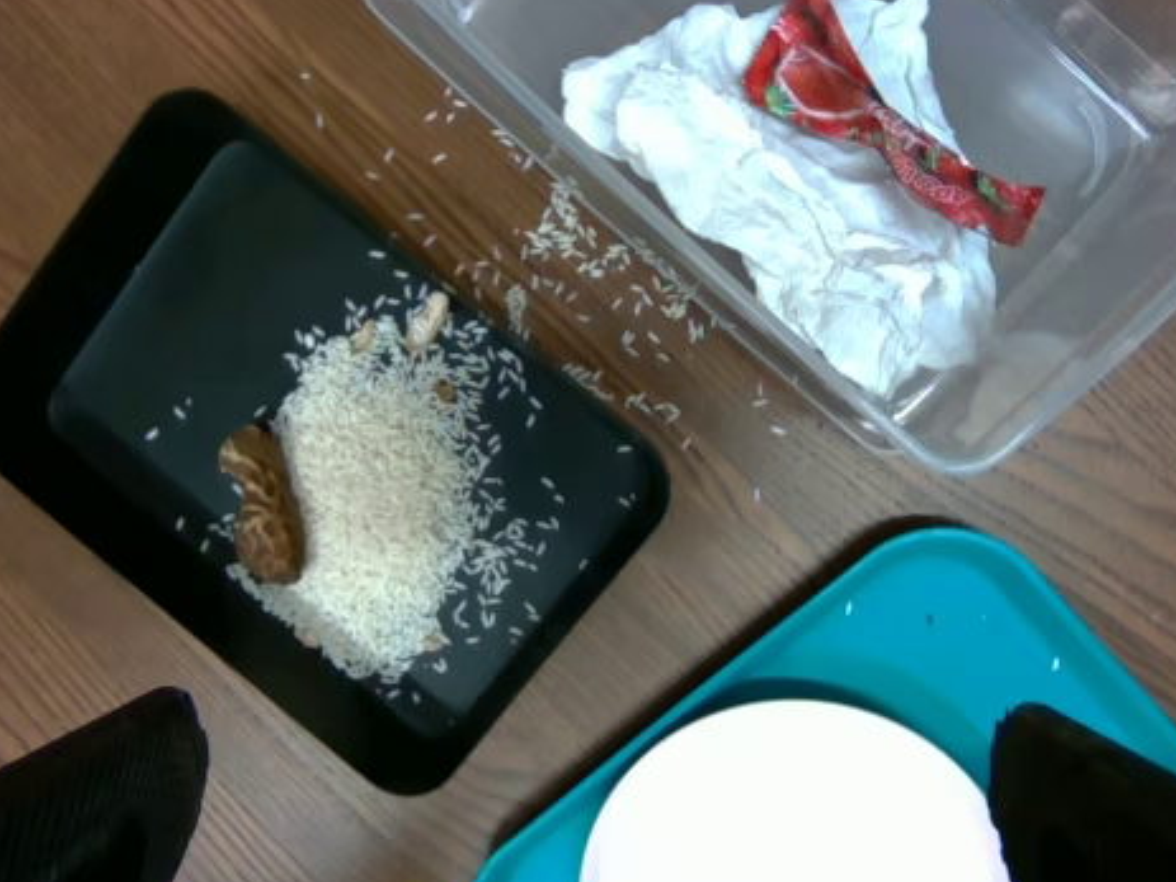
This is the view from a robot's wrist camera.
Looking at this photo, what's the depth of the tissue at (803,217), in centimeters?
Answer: I'd say 30.6 cm.
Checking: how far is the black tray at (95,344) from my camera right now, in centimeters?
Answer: 38.1 cm or so.
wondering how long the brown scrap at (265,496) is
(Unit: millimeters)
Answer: About 72 mm, I think.
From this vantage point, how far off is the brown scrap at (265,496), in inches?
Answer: I'd say 14.1 in.
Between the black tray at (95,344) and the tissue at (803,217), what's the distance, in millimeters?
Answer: roughly 322 mm
